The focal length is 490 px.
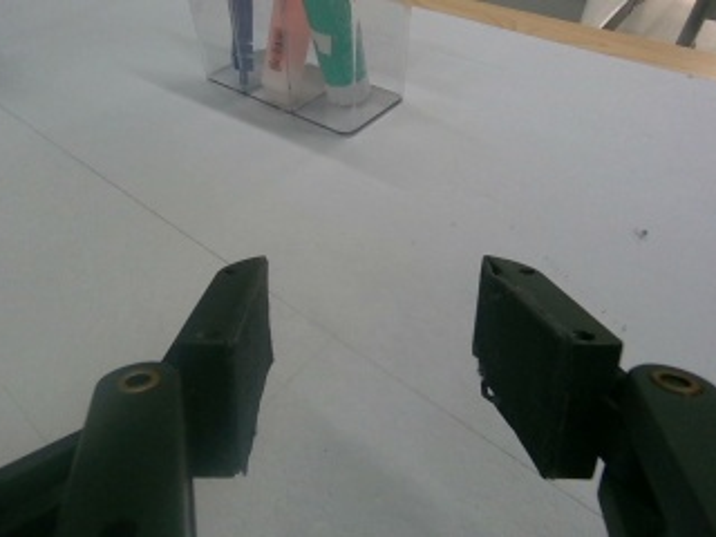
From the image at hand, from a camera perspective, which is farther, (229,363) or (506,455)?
(506,455)

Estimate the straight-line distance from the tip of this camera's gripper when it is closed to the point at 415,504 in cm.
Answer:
7.1

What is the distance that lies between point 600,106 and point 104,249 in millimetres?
286

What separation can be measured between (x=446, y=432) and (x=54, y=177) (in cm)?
23.5

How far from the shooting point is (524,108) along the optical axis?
0.29m

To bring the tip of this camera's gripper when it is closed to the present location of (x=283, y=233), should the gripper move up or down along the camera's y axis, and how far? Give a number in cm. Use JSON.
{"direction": "up", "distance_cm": 2.2}

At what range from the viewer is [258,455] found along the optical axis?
0.498ft

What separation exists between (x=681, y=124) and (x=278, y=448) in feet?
0.93

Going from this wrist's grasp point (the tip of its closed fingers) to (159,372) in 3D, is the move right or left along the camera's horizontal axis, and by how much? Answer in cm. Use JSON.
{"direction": "left", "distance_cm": 3.0}

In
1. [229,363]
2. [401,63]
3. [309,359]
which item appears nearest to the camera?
[229,363]

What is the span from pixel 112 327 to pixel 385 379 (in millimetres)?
107

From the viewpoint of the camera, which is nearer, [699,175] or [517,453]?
[517,453]

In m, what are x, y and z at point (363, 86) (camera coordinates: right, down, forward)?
(0.003, -0.098, 0.262)

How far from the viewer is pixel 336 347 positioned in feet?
0.59

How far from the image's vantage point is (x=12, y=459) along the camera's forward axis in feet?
0.48

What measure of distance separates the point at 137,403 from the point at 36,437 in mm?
128

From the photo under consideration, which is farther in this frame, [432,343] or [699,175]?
[699,175]

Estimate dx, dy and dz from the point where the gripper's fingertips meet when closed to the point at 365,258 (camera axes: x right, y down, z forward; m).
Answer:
(0.001, -0.011, 0.098)

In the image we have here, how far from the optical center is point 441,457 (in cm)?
15.3

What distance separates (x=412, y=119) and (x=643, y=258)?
0.14 metres

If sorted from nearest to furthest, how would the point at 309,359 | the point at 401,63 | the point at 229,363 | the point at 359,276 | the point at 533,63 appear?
the point at 229,363
the point at 309,359
the point at 359,276
the point at 401,63
the point at 533,63

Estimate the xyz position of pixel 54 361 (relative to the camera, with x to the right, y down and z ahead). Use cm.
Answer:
(-11.3, 3.5, 17.3)

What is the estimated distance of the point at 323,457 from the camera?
15.2 cm

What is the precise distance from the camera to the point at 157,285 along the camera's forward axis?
0.653ft

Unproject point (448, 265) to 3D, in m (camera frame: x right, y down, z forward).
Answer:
(0.038, -0.001, 0.208)

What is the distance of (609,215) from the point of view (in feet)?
0.75

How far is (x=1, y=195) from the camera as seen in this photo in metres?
0.24
